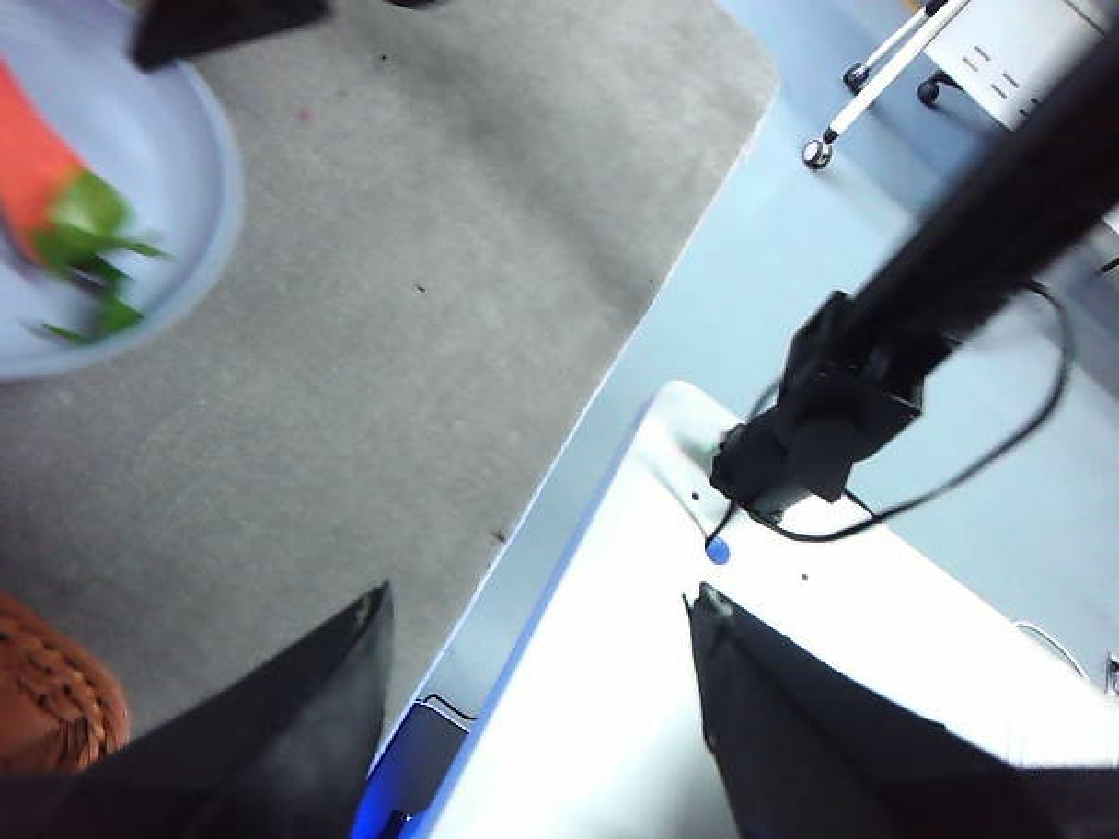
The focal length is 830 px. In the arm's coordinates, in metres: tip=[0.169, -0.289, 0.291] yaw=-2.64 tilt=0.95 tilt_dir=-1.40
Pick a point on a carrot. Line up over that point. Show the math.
Carrot: pixel (61, 216)
Going straight down, the gripper lands at: (269, 809)
Error right in the image ≈ -0.137 m
Error up in the image ≈ 0.238 m
Image right, in the arm's axes = (cos(yaw), sin(yaw)) = (cos(-2.64), sin(-2.64)) = (-0.877, -0.481)
Image up, in the arm's axes = (-sin(yaw), cos(yaw)) = (0.481, -0.877)
Move = error right · image right + error up · image up = -0.137 · (-0.877, -0.481) + 0.238 · (0.481, -0.877) = (0.235, -0.143) m
Goal = tip + move = (0.169, -0.289) + (0.235, -0.143) = (0.404, -0.432) m
Length of the move = √(0.235² + (-0.143)²) = 0.275 m
Lined up before the move (within 0.02 m)? 0.275 ≥ 0.02, so no
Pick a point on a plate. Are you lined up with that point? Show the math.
Plate: pixel (151, 133)
Going straight down, the gripper lands at: (269, 809)
Error right in the image ≈ -0.117 m
Error up in the image ≈ 0.325 m
Image right, in the arm's axes = (cos(yaw), sin(yaw)) = (cos(-2.64), sin(-2.64)) = (-0.877, -0.481)
Image up, in the arm's axes = (-sin(yaw), cos(yaw)) = (0.481, -0.877)
Move = error right · image right + error up · image up = -0.117 · (-0.877, -0.481) + 0.325 · (0.481, -0.877) = (0.259, -0.229) m
Goal = tip + move = (0.169, -0.289) + (0.259, -0.229) = (0.428, -0.518) m
Length of the move = √(0.259² + (-0.229)²) = 0.346 m
Lined up (within 0.02 m)? 0.346 ≥ 0.02, so no
